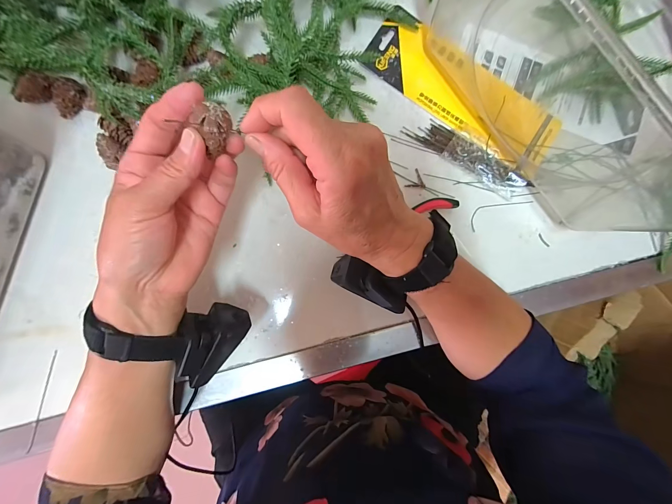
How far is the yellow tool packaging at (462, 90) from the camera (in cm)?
30.8
